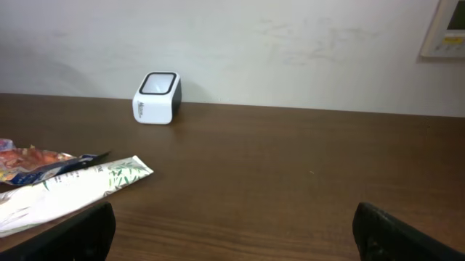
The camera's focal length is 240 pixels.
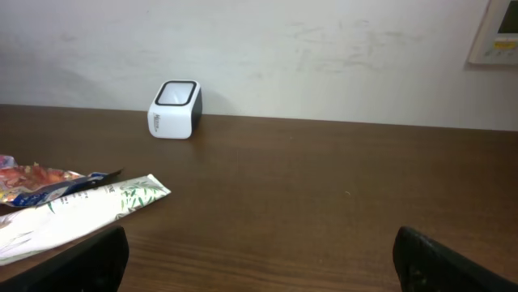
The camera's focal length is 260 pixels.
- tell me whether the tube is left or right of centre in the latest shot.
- left
